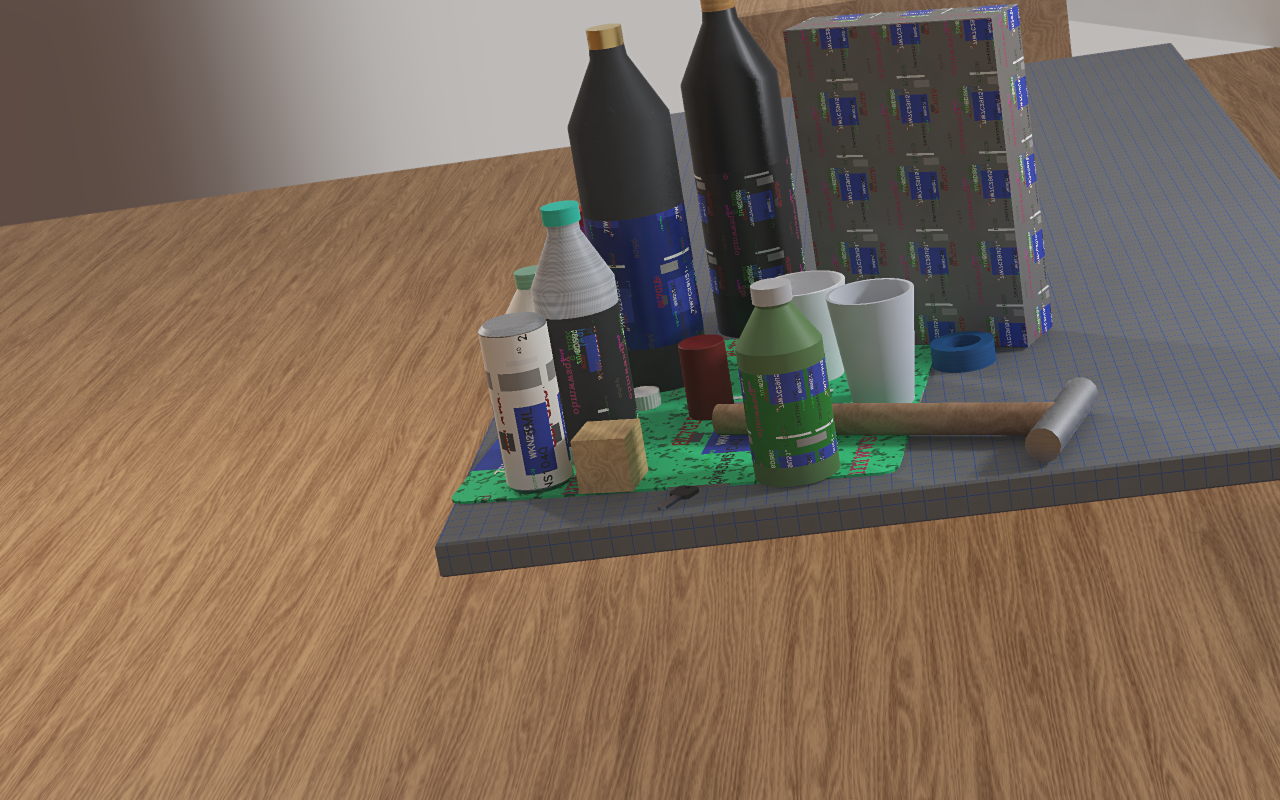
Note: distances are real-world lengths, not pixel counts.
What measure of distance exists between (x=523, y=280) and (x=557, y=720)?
3.555 ft

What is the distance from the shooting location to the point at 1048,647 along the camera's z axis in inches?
112.68

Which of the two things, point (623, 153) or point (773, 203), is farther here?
point (773, 203)

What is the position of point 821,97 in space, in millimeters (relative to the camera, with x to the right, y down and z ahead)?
(154, -257, 1919)

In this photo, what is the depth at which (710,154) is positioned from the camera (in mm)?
2015

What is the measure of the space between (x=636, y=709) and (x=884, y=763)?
38.0 centimetres

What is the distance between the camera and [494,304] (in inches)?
192.89

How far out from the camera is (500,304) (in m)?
4.891

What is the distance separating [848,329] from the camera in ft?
5.848

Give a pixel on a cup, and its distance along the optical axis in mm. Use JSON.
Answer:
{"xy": [876, 338], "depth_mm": 1777}

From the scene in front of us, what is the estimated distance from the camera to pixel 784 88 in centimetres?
327.0

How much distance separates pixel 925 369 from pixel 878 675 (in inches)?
41.26

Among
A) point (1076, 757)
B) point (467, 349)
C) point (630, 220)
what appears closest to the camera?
point (630, 220)

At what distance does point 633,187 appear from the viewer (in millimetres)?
1888

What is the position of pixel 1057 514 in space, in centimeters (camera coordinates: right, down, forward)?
(60.5, 16.6, 327.2)

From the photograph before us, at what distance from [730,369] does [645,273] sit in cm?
12.6

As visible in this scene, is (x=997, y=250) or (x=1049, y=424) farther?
(x=997, y=250)

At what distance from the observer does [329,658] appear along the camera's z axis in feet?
10.493
